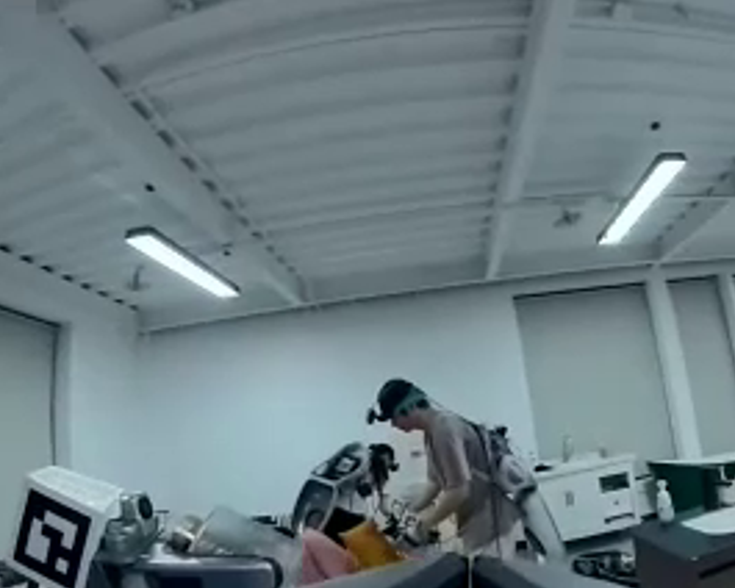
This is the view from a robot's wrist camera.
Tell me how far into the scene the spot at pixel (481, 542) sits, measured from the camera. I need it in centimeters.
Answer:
167 cm
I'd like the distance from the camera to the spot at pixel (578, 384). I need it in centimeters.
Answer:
390 cm
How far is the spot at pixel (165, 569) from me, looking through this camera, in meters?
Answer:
0.26 m
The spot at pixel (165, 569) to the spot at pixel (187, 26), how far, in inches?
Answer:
81 in
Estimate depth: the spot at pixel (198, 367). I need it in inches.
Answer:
183 in
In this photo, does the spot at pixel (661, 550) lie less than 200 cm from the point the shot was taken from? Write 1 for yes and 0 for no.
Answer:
1
